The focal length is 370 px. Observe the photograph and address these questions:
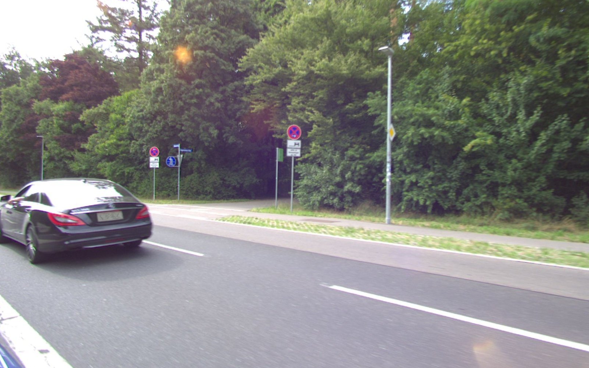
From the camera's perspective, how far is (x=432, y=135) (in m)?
12.4

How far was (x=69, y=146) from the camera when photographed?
33.1m

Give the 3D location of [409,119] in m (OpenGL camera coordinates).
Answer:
(4.30, 2.34, -13.69)

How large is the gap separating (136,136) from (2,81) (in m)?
38.4

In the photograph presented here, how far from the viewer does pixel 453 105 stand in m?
12.6

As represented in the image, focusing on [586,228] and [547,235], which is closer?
[547,235]

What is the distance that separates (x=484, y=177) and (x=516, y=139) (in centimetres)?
153

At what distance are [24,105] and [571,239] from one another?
47.6 meters

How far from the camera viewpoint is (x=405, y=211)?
13.4 meters

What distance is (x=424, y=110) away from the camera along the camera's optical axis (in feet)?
41.7

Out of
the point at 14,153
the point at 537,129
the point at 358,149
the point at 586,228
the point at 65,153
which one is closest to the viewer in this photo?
the point at 586,228

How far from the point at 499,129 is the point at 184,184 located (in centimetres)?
2004

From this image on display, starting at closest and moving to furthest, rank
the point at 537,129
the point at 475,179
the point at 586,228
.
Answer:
the point at 586,228, the point at 537,129, the point at 475,179

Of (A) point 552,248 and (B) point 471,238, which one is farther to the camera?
(B) point 471,238

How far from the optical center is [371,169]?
15255mm

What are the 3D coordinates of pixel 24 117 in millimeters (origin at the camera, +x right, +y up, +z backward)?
(-28504, 6800, -38191)

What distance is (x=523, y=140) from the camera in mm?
11216

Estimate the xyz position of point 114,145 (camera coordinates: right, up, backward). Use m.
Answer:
(-13.79, 2.88, -27.79)

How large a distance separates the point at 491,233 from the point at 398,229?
242cm

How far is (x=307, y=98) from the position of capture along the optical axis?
58.0ft

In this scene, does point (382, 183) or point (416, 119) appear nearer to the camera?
point (416, 119)

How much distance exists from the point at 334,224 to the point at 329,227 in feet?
1.97

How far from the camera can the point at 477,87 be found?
52.1ft
